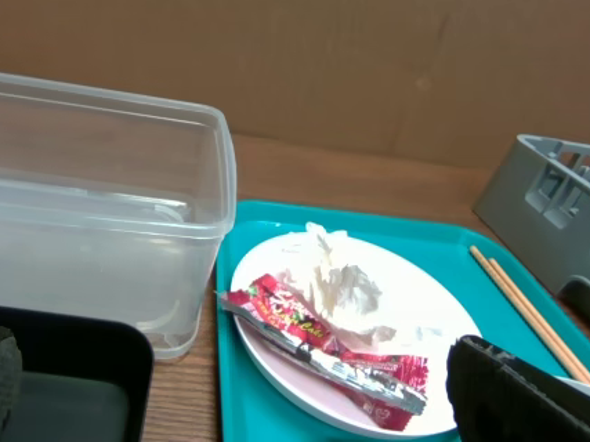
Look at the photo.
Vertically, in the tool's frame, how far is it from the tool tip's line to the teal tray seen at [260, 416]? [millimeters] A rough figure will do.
Down 164 millimeters
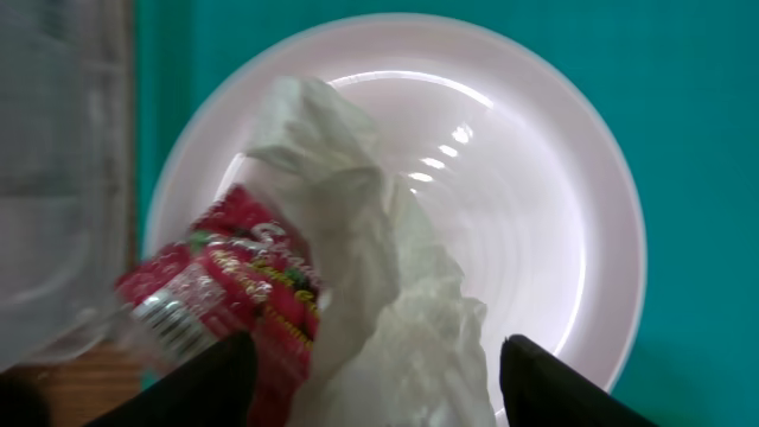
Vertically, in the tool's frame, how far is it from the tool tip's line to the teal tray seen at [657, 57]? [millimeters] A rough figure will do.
Up 60 millimeters
